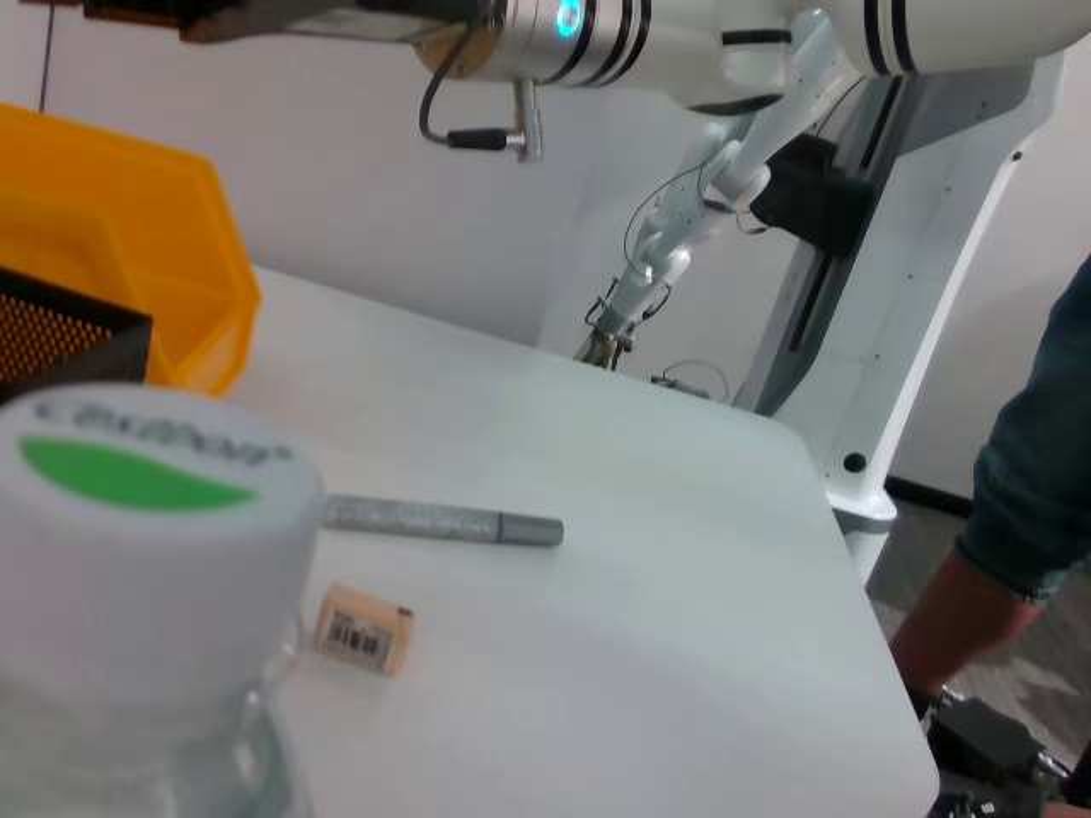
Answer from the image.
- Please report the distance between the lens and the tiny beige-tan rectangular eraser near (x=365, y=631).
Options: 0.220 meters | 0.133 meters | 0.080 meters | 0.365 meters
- 0.365 meters
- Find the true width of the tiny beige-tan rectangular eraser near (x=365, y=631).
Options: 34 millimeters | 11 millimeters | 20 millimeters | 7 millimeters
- 34 millimeters
